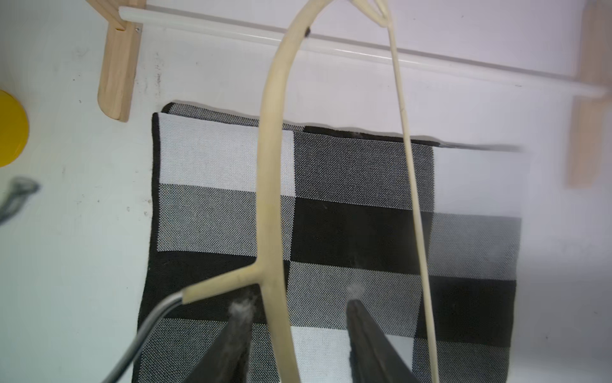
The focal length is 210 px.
Range to the spot at pixel column 478, row 132?
A. 28 cm B. 15 cm
A.
Camera distance of the spot at pixel column 356, row 102?
A. 287 cm B. 131 cm C. 27 cm D. 60 cm
C.
Depth reading at the spot at pixel column 330, row 333?
A. 9 cm B. 13 cm C. 18 cm D. 26 cm
D.
Is the spot at pixel column 503, row 252 at less than 11 cm from the camera?
A. No B. Yes
A.
distance the spot at pixel column 292, row 280 and the spot at pixel column 478, row 132
A. 61 cm B. 29 cm C. 14 cm
B.
Can you measure the spot at pixel column 299, row 190 to the spot at pixel column 149, row 73?
A. 11 cm B. 23 cm C. 6 cm
B.
What is the depth value of the spot at pixel column 149, row 73?
A. 27 cm B. 50 cm C. 96 cm
A.
